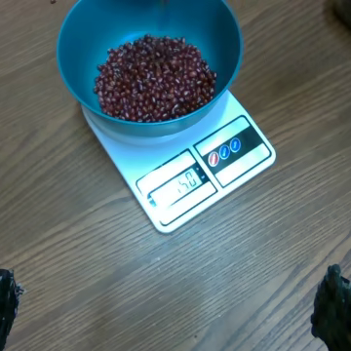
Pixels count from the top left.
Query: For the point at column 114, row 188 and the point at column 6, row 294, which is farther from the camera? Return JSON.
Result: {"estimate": "point at column 114, row 188"}
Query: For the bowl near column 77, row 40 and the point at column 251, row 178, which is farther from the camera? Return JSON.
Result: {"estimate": "point at column 251, row 178"}
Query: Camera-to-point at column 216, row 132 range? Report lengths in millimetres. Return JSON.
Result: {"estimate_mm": 345}
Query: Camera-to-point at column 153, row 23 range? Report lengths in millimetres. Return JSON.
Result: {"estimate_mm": 349}
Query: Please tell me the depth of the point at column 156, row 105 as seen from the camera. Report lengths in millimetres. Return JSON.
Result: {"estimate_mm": 317}
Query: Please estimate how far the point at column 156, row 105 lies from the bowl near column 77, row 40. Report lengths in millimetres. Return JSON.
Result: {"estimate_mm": 97}
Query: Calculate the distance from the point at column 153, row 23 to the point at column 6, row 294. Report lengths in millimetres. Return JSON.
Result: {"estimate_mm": 329}
